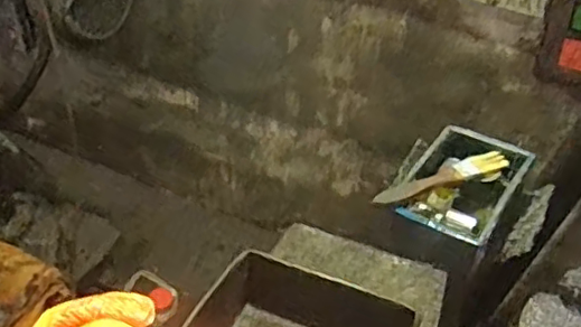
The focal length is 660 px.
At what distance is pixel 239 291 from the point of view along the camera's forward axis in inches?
38.83

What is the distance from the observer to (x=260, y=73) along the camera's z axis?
1669 millimetres

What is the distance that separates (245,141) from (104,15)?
777mm

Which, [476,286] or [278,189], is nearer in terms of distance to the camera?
[476,286]

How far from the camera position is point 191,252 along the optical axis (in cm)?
204.8

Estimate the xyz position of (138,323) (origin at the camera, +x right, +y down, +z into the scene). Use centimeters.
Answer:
(-7.7, 8.1, 34.2)

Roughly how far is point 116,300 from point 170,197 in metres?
1.749

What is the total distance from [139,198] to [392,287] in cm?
121.5

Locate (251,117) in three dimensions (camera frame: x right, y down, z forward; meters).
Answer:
(-0.105, -0.125, 1.773)

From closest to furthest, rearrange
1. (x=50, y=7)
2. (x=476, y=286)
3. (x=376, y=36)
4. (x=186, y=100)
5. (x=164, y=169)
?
1. (x=50, y=7)
2. (x=476, y=286)
3. (x=376, y=36)
4. (x=186, y=100)
5. (x=164, y=169)

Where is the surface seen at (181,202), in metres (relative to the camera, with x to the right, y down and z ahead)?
(-0.334, 0.119, 2.052)

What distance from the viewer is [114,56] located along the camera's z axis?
194.5 centimetres

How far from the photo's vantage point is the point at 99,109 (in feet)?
6.778

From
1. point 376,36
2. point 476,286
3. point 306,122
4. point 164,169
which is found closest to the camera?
point 476,286

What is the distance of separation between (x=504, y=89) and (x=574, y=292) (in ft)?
2.790

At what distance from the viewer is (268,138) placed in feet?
5.804

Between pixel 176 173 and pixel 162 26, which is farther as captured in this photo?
pixel 176 173

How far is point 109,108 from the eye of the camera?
205.1 cm

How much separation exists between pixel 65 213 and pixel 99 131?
655 mm

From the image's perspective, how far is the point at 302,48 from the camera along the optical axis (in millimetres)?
1544

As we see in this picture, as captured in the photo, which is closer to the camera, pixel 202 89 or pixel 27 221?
pixel 27 221

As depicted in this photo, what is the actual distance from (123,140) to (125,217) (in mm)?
248

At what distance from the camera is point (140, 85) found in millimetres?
1963
